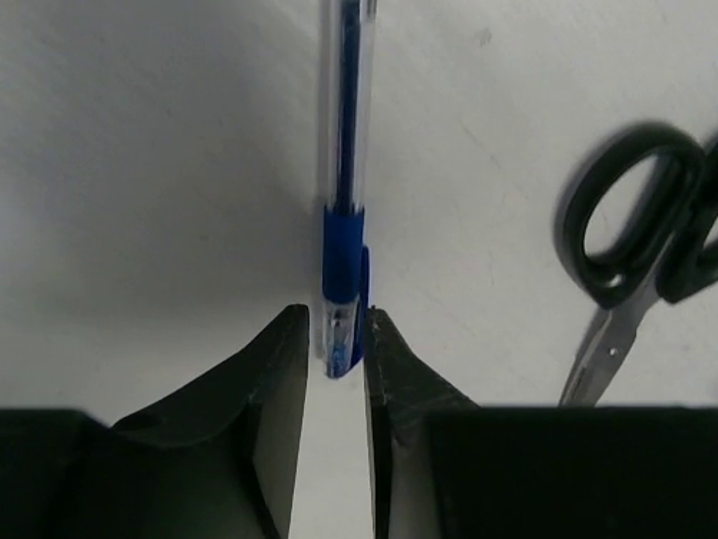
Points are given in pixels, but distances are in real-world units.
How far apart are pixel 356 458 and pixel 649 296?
0.427 feet

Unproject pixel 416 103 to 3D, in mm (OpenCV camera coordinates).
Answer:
(13, -38, 130)

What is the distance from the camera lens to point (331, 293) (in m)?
0.158

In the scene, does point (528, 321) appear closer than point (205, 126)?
No

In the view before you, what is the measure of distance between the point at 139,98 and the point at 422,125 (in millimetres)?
64

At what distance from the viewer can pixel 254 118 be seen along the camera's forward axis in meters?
0.127

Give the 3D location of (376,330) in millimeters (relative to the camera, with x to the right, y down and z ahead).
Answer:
(4, 13, 121)

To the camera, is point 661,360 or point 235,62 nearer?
point 235,62

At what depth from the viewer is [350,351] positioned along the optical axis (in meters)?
0.181

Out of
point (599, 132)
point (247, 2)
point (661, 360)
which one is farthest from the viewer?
point (661, 360)

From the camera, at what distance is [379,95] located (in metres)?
0.127

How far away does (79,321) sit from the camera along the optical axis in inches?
6.46

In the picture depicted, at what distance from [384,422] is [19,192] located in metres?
0.109

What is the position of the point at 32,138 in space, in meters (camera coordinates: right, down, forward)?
(-0.073, -0.029, 0.124)

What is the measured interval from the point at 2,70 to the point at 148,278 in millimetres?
63

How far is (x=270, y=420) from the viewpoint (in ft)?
0.278

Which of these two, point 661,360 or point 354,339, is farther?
point 661,360

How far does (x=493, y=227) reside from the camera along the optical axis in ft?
0.519

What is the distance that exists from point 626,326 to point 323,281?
0.108m

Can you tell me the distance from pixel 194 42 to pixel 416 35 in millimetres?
47

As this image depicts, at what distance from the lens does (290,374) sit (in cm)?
10.6

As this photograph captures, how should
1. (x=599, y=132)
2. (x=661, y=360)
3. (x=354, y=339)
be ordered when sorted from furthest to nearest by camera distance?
(x=661, y=360), (x=354, y=339), (x=599, y=132)

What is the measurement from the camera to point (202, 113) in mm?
125
